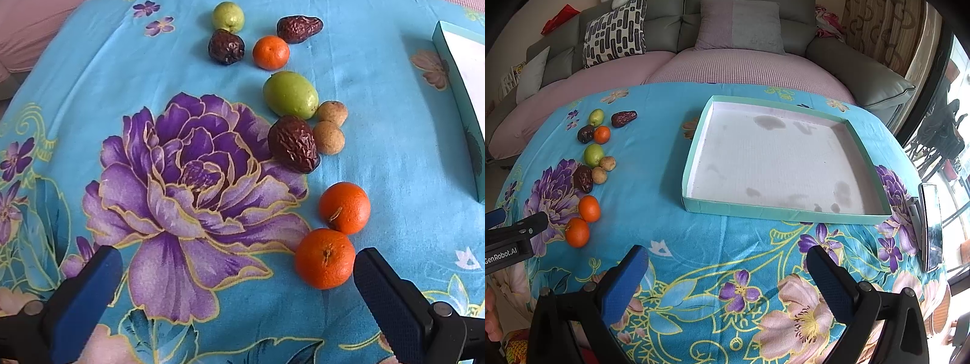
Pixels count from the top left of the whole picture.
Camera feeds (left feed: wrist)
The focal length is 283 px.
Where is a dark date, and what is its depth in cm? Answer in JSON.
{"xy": [294, 144], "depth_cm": 19.8}
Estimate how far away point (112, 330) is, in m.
0.163
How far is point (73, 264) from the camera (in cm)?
19.3
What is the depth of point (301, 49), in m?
0.285
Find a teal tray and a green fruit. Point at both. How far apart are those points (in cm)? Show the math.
Teal tray: pixel (461, 104), depth ≈ 21.3 cm
Green fruit: pixel (290, 95), depth ≈ 22.0 cm
Offset across the image ≈ 18.3 cm
Depth offset = 22.0 − 21.3 = 0.7 cm
Total distance = √(offset across the image² + depth offset²) = √(18.3² + 0.7²) = 18.3 cm
